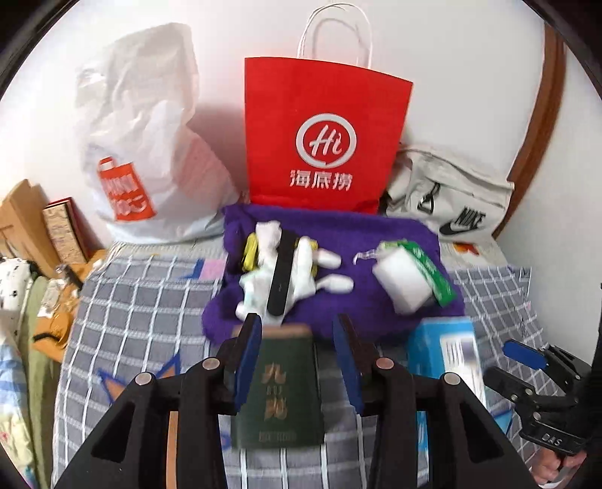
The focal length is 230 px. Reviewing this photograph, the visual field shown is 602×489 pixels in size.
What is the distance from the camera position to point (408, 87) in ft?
0.724

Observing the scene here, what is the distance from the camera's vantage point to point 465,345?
0.693 ft

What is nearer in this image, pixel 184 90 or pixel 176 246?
pixel 184 90

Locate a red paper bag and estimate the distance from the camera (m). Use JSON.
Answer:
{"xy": [324, 135], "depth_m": 0.281}

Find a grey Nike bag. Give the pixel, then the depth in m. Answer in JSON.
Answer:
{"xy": [452, 199], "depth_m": 0.347}

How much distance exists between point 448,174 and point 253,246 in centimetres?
35.5

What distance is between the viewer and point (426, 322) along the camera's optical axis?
0.763 feet

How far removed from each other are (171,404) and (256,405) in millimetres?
121

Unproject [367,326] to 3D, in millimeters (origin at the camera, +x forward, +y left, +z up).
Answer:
(255, -82, -76)

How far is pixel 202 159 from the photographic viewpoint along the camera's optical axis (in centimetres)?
26.9

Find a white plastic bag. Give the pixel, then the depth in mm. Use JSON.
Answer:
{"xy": [139, 151], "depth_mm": 192}

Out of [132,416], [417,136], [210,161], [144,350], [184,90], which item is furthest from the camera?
[417,136]

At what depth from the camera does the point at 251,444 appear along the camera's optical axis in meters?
0.142

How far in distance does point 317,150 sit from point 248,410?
0.320 m

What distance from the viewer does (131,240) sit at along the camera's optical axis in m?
0.321

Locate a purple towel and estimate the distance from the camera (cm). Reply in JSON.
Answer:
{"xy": [361, 233], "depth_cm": 38.6}

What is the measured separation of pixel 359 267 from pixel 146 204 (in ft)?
1.035

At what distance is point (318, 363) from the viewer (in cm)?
25.0

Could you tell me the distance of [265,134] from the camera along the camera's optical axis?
280mm

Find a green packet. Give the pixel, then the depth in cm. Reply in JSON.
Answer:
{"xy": [429, 267], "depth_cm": 31.8}

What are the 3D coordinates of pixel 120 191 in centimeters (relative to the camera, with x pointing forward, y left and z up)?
(22.3, 22.8, 9.0)

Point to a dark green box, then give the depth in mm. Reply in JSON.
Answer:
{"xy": [278, 399], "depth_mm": 169}

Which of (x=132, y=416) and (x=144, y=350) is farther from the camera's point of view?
(x=144, y=350)
